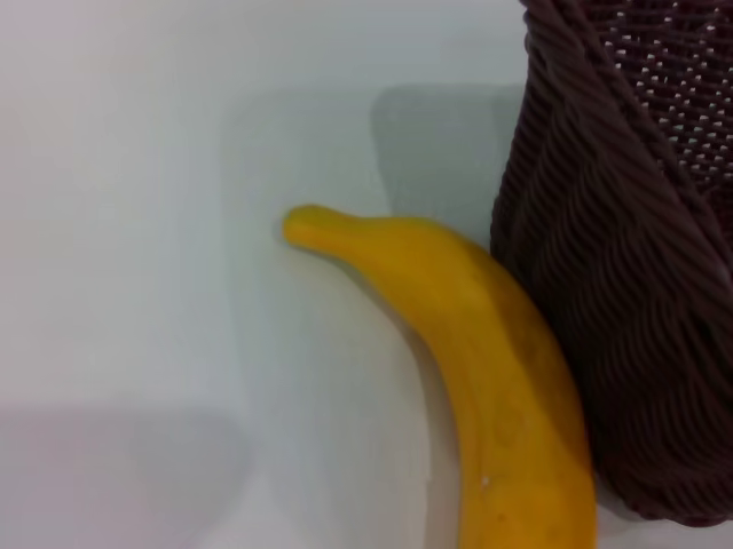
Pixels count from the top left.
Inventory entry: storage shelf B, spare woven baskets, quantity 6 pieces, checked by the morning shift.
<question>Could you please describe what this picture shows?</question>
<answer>A yellow banana lies on a pale, smooth surface beside a dark brown woven basket, with soft shadows around them.</answer>
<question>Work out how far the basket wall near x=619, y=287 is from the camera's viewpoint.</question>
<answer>20 centimetres</answer>
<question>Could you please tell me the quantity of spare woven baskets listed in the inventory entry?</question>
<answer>The listed quantity is 6 pieces.</answer>
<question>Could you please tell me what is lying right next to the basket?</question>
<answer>A banana.</answer>
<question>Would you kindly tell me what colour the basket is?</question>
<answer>The basket is dark brown.</answer>
